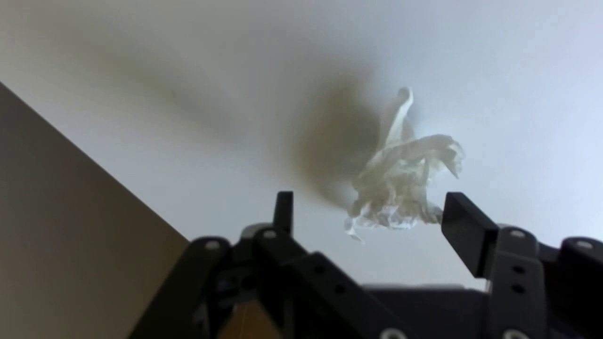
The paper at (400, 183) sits 17.2cm from the camera.
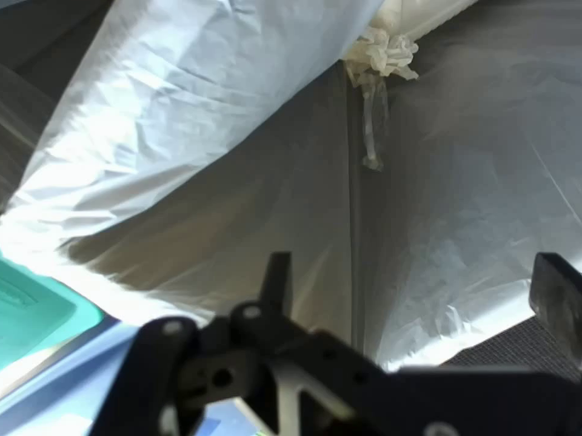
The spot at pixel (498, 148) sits 33.5cm from the camera.
